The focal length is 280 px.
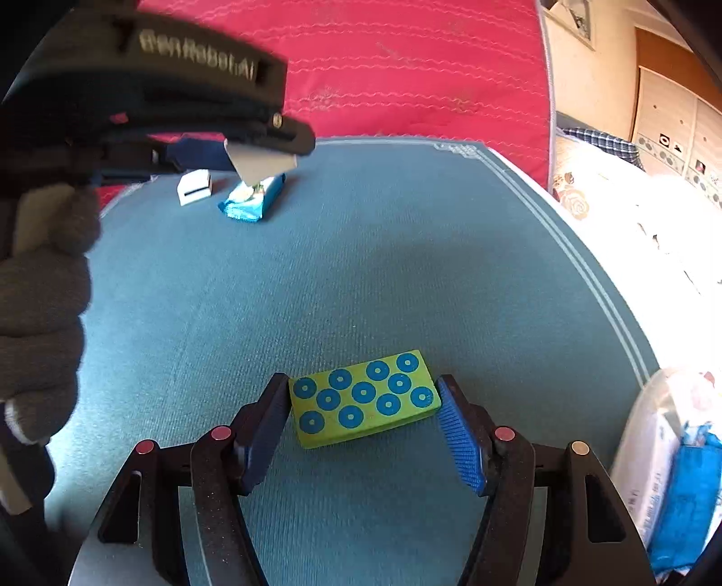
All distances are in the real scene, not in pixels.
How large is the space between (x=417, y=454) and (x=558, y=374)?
0.111 metres

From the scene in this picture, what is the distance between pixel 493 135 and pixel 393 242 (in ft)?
1.871

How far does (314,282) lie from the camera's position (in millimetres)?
211

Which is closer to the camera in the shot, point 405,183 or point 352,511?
point 352,511

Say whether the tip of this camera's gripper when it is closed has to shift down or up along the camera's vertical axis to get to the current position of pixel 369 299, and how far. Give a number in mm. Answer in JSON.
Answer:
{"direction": "up", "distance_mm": 41}

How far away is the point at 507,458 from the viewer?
0.062 m

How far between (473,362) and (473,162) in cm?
37.1

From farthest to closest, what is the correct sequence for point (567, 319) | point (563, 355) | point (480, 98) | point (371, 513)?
point (480, 98) → point (567, 319) → point (563, 355) → point (371, 513)

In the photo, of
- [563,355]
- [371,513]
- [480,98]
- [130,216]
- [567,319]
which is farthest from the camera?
[480,98]

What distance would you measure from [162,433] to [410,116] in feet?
2.251

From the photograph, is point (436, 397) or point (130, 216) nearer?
point (436, 397)

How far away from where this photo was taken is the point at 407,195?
0.997 feet

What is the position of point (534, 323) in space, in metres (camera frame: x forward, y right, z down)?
(0.179, 0.128, 0.012)

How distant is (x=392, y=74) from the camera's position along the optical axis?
1.498 ft

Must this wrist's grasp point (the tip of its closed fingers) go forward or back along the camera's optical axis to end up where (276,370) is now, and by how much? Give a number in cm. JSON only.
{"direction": "forward", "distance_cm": 3.1}

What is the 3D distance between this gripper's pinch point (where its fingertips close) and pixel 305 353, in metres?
0.054

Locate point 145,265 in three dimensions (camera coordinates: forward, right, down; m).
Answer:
(0.236, -0.235, -0.045)

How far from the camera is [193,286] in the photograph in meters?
0.211

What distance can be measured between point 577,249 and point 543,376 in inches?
7.57

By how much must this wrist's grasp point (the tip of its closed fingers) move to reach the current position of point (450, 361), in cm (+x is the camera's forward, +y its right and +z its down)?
(3.3, 5.3, -0.3)

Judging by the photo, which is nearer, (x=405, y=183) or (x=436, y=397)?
(x=436, y=397)

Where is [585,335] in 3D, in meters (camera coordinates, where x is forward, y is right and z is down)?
(0.169, 0.179, 0.023)

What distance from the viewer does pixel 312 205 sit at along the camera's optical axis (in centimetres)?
29.1

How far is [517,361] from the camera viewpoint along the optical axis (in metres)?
0.159

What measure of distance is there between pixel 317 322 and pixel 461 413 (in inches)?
4.71

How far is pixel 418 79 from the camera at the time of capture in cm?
46.5

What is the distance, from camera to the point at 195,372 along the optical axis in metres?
0.158
